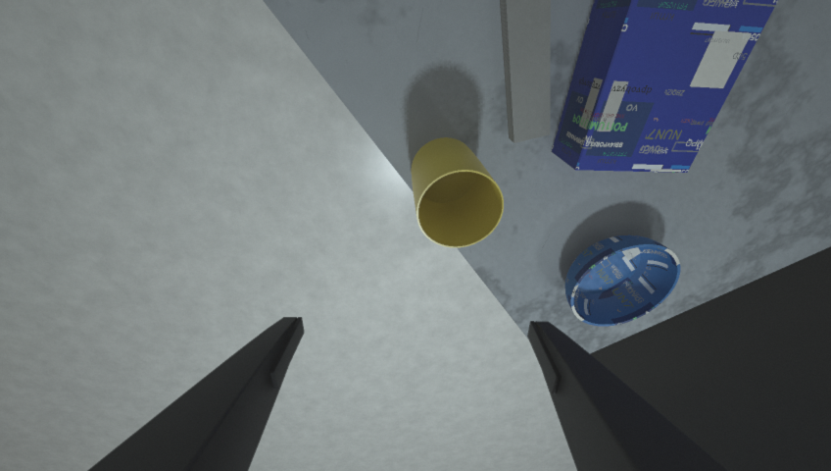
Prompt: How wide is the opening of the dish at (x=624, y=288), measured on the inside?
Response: 97 millimeters.

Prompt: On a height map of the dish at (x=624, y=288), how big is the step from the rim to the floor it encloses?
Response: 32 millimeters.

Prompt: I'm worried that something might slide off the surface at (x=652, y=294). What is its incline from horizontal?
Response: 81°.

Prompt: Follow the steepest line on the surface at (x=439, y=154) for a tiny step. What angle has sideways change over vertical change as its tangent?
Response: 1°.

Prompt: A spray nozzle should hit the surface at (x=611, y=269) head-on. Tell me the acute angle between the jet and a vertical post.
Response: 0°.

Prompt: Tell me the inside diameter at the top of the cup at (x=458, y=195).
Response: 55 millimeters.

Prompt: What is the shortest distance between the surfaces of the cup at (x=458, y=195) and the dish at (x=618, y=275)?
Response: 127 millimeters.

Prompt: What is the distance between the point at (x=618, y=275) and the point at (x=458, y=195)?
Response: 207 millimeters.

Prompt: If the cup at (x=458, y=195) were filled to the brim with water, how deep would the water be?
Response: 64 millimeters.

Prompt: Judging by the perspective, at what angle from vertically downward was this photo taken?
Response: 33°.

